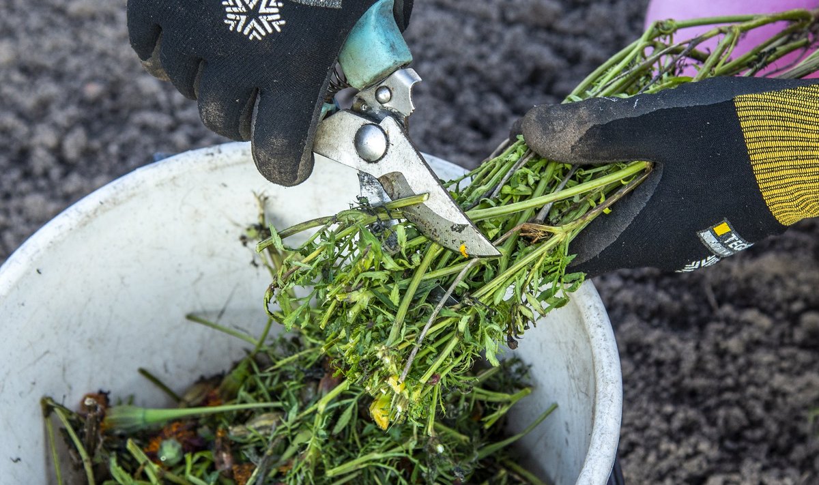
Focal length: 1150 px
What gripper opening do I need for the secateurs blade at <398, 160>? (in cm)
The secateurs blade at <398, 160>: about 2.0 cm.
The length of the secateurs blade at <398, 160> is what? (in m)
It measures roughly 0.080 m.
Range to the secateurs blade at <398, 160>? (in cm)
It's 46.5 cm away.
